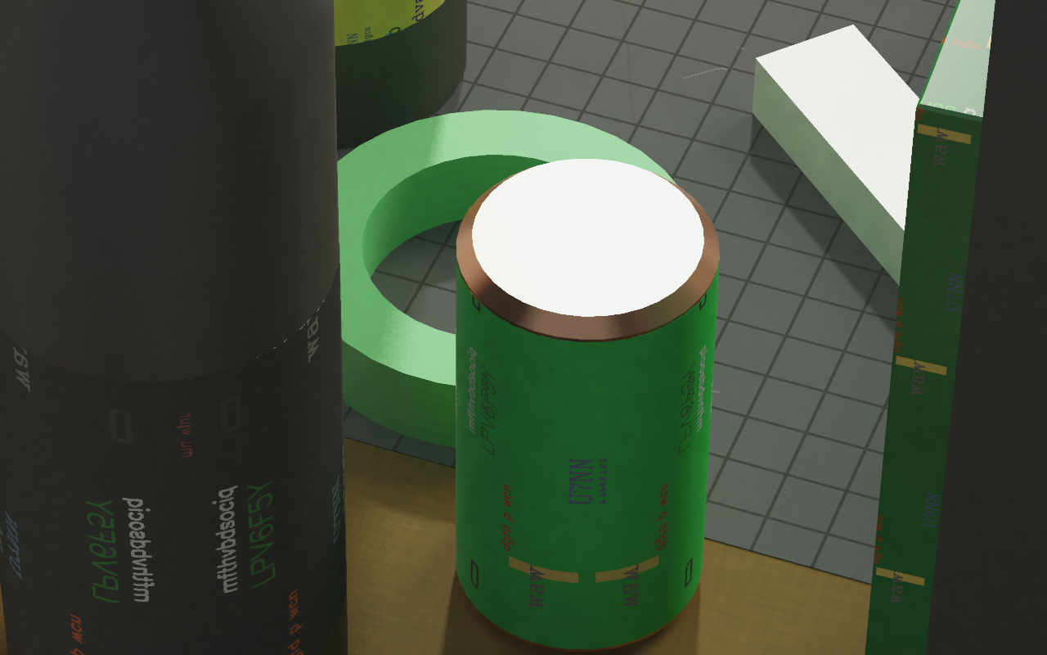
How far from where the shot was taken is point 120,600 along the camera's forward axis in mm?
1124

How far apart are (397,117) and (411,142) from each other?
35mm

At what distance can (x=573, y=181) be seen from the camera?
46.08 inches

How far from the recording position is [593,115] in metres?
1.373

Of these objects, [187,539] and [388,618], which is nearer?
[187,539]

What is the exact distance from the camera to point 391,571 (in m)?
1.240

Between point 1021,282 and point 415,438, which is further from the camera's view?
point 415,438

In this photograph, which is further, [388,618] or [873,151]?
[873,151]

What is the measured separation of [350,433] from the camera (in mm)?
1277

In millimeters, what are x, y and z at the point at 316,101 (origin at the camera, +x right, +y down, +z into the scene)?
(-47, -51, 1046)

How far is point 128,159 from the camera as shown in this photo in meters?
1.023

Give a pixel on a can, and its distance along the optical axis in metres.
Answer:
(583,402), 1.150 metres

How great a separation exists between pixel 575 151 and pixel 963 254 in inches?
10.81

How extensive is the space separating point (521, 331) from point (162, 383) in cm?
10.8

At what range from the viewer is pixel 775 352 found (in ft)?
4.271

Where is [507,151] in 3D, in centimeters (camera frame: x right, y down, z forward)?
(-0.5, -5.0, 132.5)

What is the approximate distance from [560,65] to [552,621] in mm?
240

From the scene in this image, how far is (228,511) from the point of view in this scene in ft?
3.628
